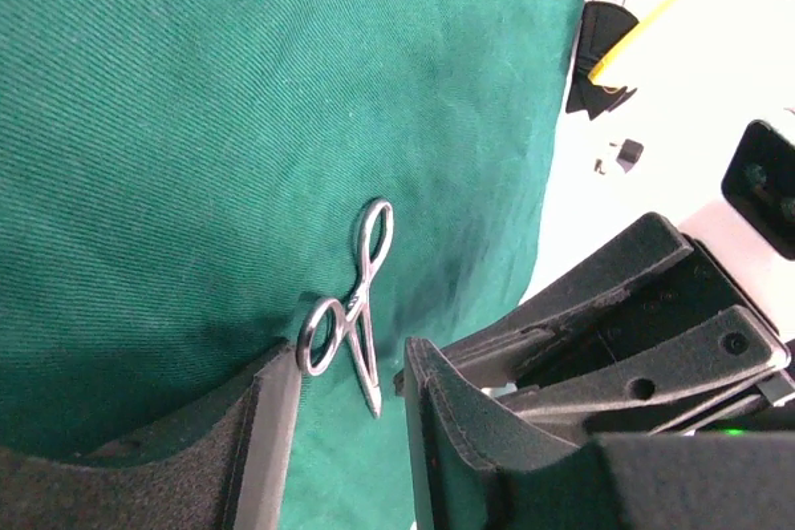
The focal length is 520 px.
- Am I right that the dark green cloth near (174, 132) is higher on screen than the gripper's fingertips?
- Yes.
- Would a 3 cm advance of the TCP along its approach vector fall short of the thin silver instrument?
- no
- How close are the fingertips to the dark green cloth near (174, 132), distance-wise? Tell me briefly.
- 8 cm in a straight line.
